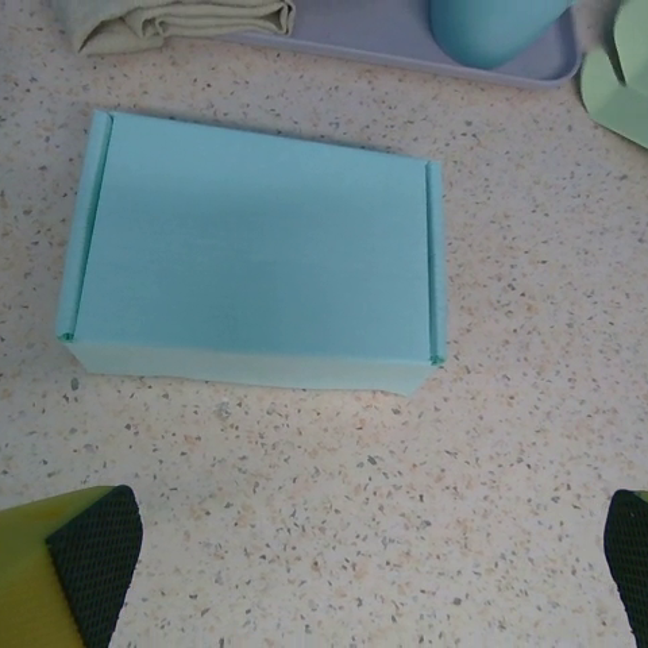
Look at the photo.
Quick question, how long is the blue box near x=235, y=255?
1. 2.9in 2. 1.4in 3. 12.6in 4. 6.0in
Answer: 4. 6.0in
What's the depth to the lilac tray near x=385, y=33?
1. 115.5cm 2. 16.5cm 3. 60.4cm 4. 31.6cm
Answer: 4. 31.6cm
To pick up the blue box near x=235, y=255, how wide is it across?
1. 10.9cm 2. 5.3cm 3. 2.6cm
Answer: 1. 10.9cm
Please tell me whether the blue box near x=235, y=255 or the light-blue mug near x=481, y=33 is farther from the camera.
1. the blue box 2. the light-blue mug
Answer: 2. the light-blue mug
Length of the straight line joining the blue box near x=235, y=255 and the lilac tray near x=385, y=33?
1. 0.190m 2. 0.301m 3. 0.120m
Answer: 1. 0.190m
